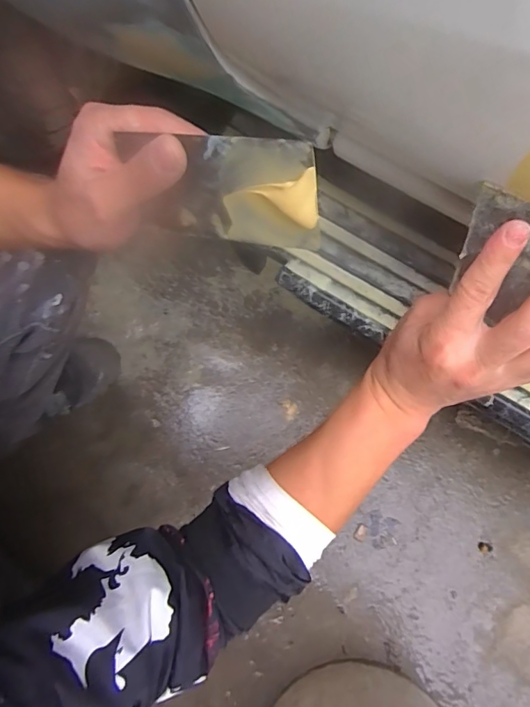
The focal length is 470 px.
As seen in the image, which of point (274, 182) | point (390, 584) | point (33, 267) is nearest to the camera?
point (274, 182)

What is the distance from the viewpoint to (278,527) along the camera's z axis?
0.331m

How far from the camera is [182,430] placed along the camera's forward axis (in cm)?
69.4

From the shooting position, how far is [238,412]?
699 millimetres

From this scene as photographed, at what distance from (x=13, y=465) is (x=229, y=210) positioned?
0.584m

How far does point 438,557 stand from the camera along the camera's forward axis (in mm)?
647

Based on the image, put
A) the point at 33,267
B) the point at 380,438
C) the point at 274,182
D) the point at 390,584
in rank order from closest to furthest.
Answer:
the point at 274,182 → the point at 380,438 → the point at 33,267 → the point at 390,584

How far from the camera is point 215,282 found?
74.3 centimetres

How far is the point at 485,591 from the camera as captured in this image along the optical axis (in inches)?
25.19

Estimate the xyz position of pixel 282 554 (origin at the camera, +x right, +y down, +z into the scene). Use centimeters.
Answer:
(1.3, 14.2, 32.9)

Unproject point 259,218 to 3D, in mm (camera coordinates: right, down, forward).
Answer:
(-3, -77, 266)

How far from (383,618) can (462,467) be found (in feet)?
0.768

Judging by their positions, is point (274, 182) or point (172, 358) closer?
point (274, 182)

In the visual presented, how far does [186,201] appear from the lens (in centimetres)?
26.9

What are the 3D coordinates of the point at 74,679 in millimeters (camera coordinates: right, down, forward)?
(-103, 176, 251)

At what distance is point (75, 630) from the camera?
0.878 feet

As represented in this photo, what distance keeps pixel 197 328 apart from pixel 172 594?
47.3 centimetres

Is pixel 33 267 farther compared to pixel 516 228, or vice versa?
pixel 33 267

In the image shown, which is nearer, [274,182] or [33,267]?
[274,182]

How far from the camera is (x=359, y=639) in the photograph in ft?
2.084

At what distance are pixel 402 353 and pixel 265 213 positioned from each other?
0.127 m

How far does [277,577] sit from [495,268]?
0.805 ft

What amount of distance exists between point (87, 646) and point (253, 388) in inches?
18.24
